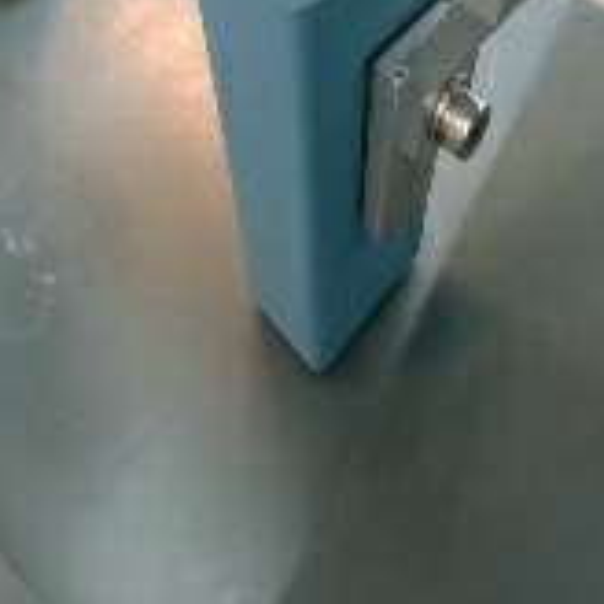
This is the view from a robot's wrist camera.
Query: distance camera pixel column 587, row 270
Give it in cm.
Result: 13.3 cm
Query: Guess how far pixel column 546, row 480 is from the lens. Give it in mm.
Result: 109 mm
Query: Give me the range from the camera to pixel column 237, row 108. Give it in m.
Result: 0.130 m
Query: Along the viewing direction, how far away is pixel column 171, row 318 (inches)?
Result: 7.4 in
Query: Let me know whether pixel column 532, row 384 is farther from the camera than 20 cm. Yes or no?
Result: No
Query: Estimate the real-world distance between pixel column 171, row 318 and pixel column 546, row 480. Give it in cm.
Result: 12.0 cm
